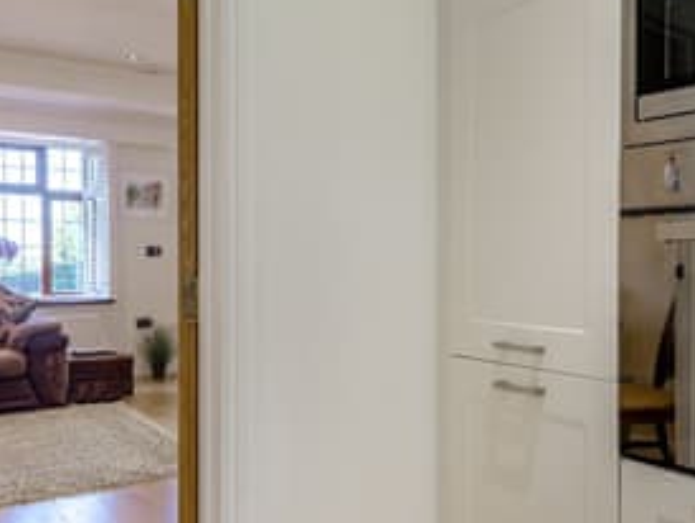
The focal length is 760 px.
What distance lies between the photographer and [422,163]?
208cm

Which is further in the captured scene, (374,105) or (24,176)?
(24,176)

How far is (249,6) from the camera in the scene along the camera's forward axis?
5.97ft

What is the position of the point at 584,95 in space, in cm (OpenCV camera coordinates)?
(53, -36, 162)

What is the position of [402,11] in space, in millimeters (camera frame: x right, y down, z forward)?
(160, -660, 2058)

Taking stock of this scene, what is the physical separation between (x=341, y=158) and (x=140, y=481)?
9.79ft

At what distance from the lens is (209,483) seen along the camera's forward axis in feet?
5.95

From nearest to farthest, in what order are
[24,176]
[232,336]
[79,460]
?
[232,336]
[79,460]
[24,176]

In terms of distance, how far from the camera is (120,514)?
3789mm

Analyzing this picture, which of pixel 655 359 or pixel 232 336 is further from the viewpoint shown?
pixel 232 336

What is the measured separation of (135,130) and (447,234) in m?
6.46

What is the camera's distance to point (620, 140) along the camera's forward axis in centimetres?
153

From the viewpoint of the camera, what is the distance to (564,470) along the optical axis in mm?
1658

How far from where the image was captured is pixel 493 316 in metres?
1.87

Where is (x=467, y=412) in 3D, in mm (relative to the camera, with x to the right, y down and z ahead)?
(327, 403, 1966)

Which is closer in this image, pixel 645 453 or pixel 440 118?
pixel 645 453

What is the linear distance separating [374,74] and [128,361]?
17.9 ft

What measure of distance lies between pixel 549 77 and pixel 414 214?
538 millimetres

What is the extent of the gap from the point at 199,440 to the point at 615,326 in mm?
1011

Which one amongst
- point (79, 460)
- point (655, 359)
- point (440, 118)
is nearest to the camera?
point (655, 359)

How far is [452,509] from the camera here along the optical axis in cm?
202

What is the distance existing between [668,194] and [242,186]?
0.94 m

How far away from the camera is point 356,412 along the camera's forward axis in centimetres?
196
